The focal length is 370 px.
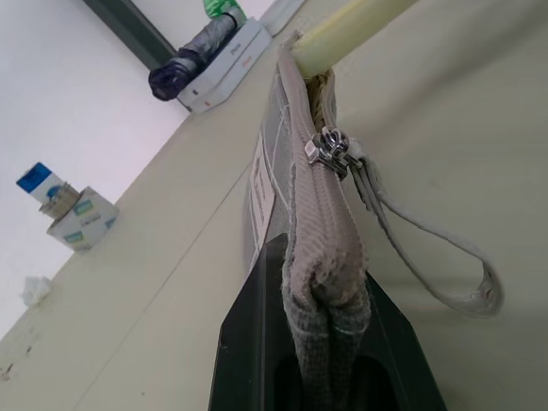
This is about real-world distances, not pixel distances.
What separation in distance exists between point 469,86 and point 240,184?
19.6 centimetres

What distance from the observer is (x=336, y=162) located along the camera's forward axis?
0.080 m

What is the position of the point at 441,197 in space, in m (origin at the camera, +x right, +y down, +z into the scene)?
(0.072, -0.003, 0.160)

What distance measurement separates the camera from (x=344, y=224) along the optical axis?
6.5 centimetres

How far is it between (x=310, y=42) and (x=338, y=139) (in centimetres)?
7.1

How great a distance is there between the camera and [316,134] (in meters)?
0.086

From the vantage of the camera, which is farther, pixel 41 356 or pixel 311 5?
pixel 311 5

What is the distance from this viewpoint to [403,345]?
0.063 metres

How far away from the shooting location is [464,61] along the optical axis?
22.4cm

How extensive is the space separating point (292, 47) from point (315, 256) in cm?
10.5

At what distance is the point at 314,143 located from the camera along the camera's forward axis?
83mm

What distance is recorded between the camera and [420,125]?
0.688 ft

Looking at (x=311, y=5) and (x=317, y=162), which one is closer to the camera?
(x=317, y=162)

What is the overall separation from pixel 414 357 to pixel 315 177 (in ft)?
0.122

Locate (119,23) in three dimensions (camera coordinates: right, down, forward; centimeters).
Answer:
(-34.3, -40.6, 82.2)

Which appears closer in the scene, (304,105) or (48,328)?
(304,105)

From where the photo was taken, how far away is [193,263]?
294 millimetres

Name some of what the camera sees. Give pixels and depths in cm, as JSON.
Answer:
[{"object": "zipper slider", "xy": [327, 148], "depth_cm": 8.1}]
